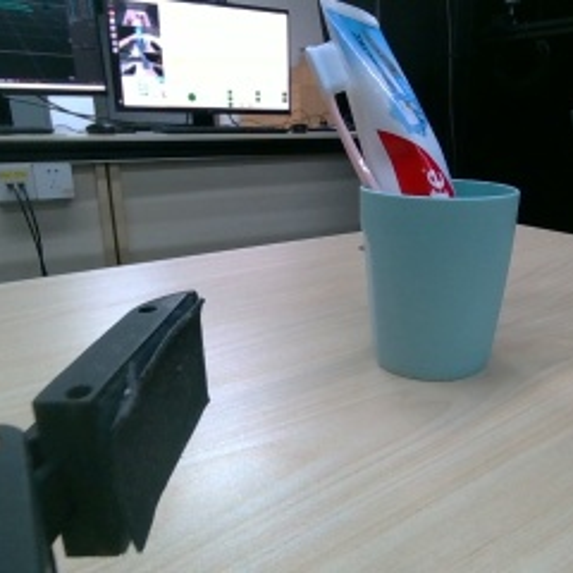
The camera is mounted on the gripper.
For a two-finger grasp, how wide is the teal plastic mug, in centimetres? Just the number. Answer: 7.2
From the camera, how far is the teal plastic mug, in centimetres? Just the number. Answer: 25.1
